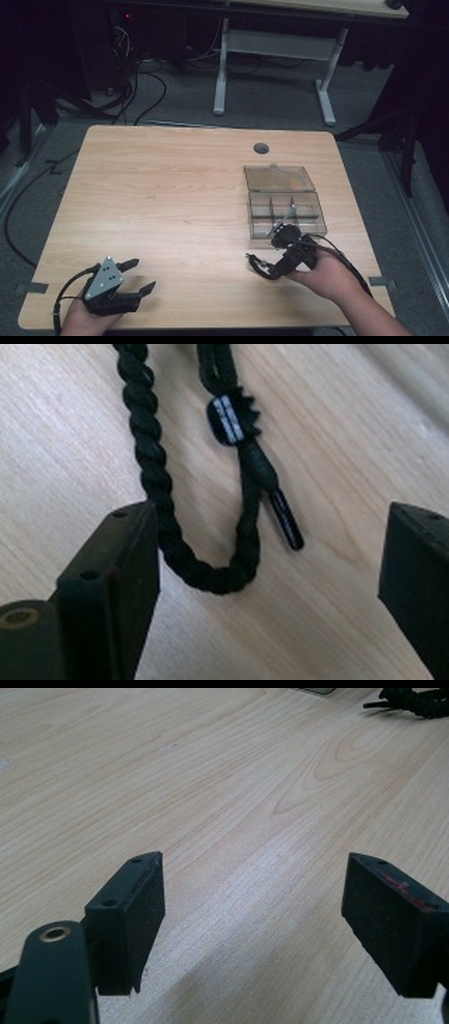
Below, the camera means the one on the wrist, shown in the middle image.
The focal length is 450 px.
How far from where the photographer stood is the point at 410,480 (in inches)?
4.88

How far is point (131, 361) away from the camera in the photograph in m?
0.11

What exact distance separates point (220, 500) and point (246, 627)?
0.130 ft

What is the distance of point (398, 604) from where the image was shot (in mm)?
90

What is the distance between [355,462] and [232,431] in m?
0.04

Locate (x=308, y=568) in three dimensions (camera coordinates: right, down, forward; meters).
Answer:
(0.025, 0.017, 0.131)

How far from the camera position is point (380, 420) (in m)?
0.12

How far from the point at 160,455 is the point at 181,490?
14 millimetres

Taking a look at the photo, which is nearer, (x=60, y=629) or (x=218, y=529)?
(x=60, y=629)

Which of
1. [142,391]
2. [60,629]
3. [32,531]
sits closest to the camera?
[60,629]

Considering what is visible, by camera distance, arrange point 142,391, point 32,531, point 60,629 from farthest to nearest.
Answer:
point 32,531
point 142,391
point 60,629

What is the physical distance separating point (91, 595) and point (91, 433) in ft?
0.25

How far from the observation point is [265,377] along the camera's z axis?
125 millimetres

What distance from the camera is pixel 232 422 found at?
11.9 cm

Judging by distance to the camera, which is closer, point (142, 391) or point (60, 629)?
point (60, 629)

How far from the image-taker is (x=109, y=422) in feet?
0.43

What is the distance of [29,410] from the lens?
0.13m

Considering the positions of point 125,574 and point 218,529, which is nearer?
point 125,574

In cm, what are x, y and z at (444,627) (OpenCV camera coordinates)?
(3.7, 2.0, 7.4)

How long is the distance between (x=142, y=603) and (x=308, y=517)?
2.45 inches

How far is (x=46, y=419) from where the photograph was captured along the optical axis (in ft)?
0.43

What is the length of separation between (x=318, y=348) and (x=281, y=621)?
0.08 meters

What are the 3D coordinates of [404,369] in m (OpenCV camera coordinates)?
(0.049, -0.039, 0.121)
